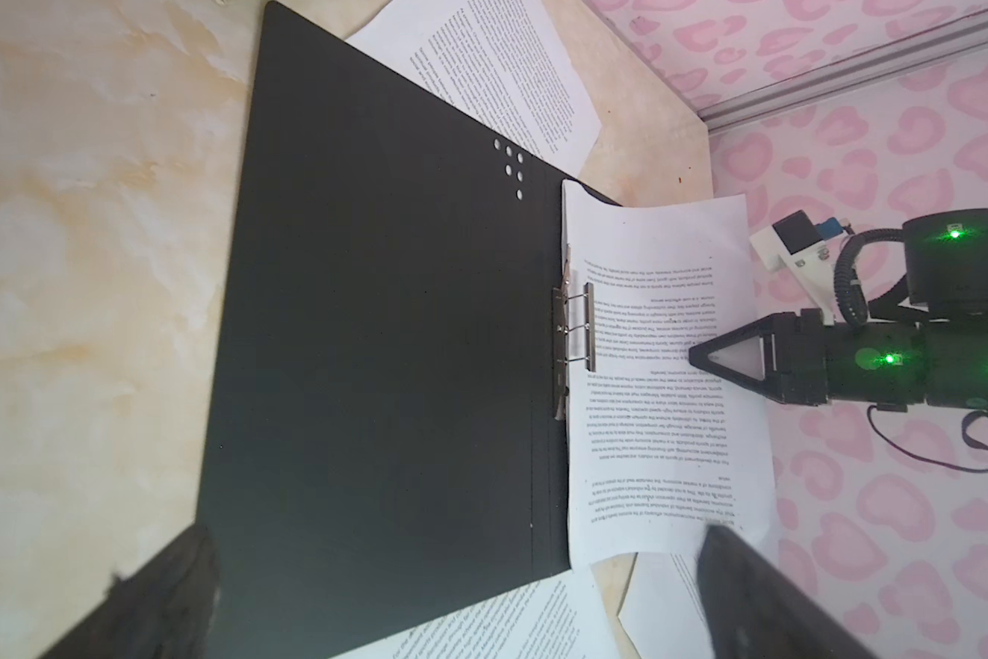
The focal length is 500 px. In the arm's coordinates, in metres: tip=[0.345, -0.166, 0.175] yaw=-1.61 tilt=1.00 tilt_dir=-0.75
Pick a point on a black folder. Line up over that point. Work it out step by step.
Black folder: at (384, 489)
Going straight down, the gripper lands at: (163, 469)
Offset right in the picture ≈ 0.113 m
Offset up in the picture ≈ -0.021 m
Picture right, in the arm's axes = (cos(yaw), sin(yaw)) = (cos(-1.61), sin(-1.61)) = (-0.039, -0.999)
Picture up, in the arm's axes = (-sin(yaw), cos(yaw)) = (0.999, -0.039)
Move = offset right × picture right + offset up × picture up = 0.113 × (-0.039, -0.999) + (-0.021) × (0.999, -0.039) = (-0.025, -0.112) m
Target = tip + move = (0.345, -0.166) + (-0.025, -0.112) = (0.320, -0.278) m
Distance to move = √((-0.025)² + (-0.112)²) = 0.115 m
Already lined up (within 0.02 m)? 0.115 ≥ 0.02, so no
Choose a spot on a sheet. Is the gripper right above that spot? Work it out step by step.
Sheet: at (464, 32)
Going straight down, the gripper lands at: (163, 469)
Offset right in the picture ≈ 0.174 m
Offset up in the picture ≈ 0.279 m
Picture right, in the arm's axes = (cos(yaw), sin(yaw)) = (cos(-1.61), sin(-1.61)) = (-0.039, -0.999)
Picture up, in the arm's axes = (-sin(yaw), cos(yaw)) = (0.999, -0.039)
Move = offset right × picture right + offset up × picture up = 0.174 × (-0.039, -0.999) + 0.279 × (0.999, -0.039) = (0.272, -0.185) m
Target = tip + move = (0.345, -0.166) + (0.272, -0.185) = (0.617, -0.351) m
Distance to move = √(0.272² + (-0.185)²) = 0.329 m
Lined up (within 0.02 m)? 0.329 ≥ 0.02, so no
